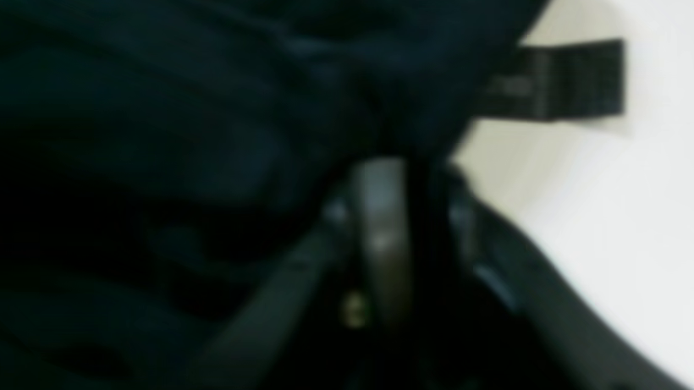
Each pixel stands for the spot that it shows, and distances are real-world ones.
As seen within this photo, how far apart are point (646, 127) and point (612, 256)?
35 millimetres

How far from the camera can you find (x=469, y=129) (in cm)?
11.4

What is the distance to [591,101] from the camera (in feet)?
0.379

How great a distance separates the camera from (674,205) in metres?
0.107

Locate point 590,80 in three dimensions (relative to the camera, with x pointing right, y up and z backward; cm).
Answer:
(6.4, 3.0, -11.6)

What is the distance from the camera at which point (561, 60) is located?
11.8cm

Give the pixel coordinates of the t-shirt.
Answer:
[172,96]

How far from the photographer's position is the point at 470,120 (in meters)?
0.114

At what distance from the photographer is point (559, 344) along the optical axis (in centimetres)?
5.6

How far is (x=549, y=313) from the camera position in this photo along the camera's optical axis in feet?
0.206

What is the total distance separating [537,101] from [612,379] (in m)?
0.084

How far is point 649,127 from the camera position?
11.1 cm

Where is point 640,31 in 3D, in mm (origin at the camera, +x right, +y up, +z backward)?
(77, 43, -115)

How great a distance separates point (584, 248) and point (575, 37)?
0.056 metres

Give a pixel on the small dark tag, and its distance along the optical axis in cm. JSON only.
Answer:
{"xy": [553, 82], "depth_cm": 11.8}

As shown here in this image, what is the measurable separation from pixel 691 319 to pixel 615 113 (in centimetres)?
5.6
